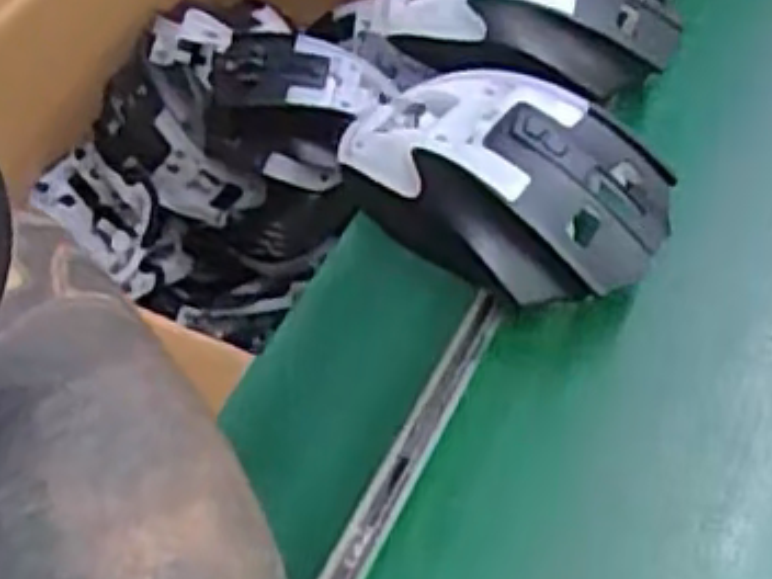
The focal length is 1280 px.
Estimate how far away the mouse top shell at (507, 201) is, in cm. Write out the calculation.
Edges: (358, 116), (647, 269)
Physical size ≈ 11.0 cm
Size in pixels = sqrt((647 - 358)^2 + (269 - 116)^2) = 327 px
Depth = focal length * physical size / size in pixels = 1280 * 11.0 / 327 = 43.1 cm
